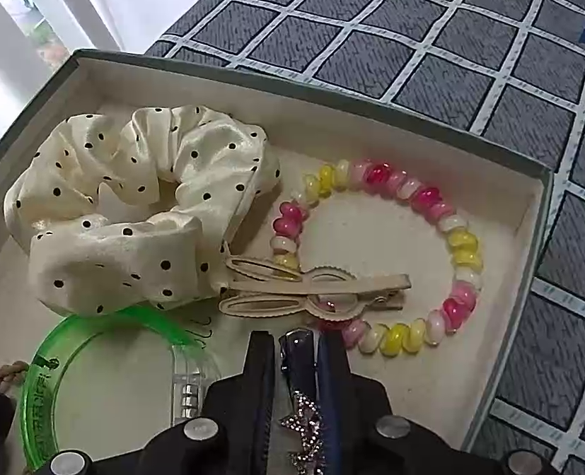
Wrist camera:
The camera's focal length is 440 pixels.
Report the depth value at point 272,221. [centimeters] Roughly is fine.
15 cm
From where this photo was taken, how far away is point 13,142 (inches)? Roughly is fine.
7 in
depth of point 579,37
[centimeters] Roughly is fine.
17 cm
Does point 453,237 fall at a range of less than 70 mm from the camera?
no
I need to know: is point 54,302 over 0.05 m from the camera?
yes
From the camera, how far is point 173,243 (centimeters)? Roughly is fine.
11 cm
